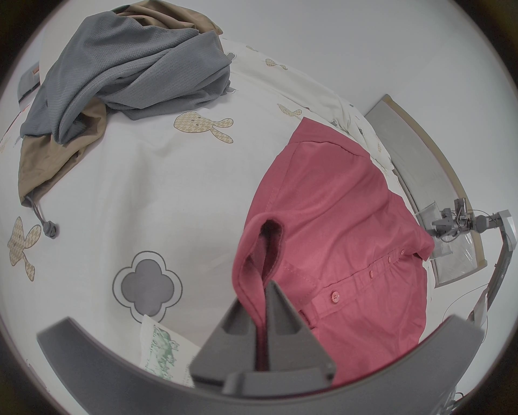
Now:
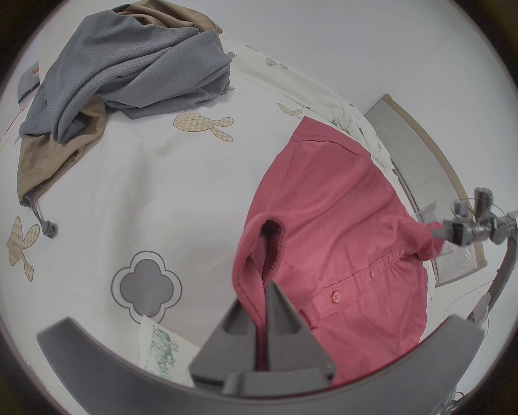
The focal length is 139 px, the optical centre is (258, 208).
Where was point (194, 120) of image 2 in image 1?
[194, 121]
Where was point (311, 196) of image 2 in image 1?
[310, 197]
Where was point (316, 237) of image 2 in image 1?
[315, 237]
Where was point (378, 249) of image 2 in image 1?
[377, 249]
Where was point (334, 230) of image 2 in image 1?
[333, 230]
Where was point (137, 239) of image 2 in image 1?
[139, 239]
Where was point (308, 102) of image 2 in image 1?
[308, 102]
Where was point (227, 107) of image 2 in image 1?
[227, 108]
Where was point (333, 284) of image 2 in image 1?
[332, 284]
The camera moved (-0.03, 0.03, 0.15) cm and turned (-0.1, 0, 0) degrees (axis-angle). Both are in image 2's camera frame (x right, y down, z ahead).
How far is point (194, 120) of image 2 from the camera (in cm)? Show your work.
Same point in image 1: (194, 121)
Lens distortion: too large to triangulate
Depth by eye ≈ 15.1 cm
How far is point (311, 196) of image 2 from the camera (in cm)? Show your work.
Same point in image 1: (310, 197)
Lens distortion: small
With the camera's turn undone = (310, 197) rotated by (0.1, 0, 0) degrees = (310, 197)
Disparity in x = 310 - 311 = -1 px, too small to triangulate
Depth by eye ≈ 13.7 cm
